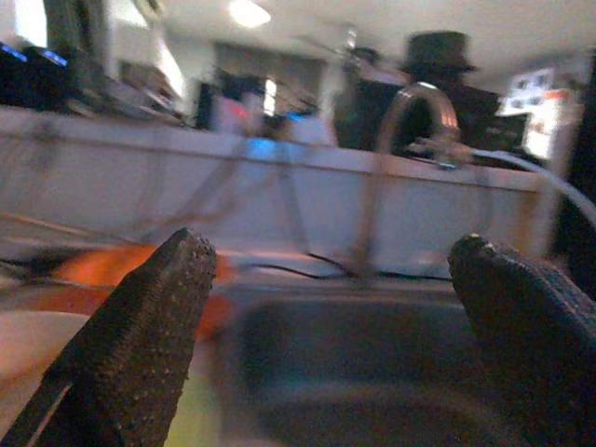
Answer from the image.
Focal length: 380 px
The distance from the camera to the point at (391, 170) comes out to 64 cm.
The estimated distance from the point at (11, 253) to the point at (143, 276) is 62 cm.
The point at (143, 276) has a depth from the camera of 7 cm.
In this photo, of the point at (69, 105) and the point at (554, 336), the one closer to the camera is the point at (554, 336).
